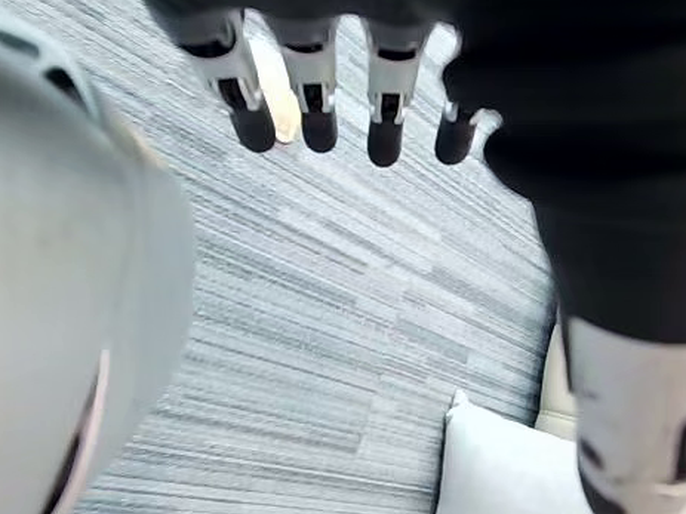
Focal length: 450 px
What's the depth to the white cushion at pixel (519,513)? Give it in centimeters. 62.4
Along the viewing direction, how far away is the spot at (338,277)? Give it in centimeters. 60.8
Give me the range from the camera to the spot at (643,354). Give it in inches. 2.2
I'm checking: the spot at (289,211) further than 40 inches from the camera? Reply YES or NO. NO
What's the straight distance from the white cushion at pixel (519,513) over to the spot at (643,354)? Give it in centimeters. 69.8
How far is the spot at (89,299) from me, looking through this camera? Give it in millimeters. 146
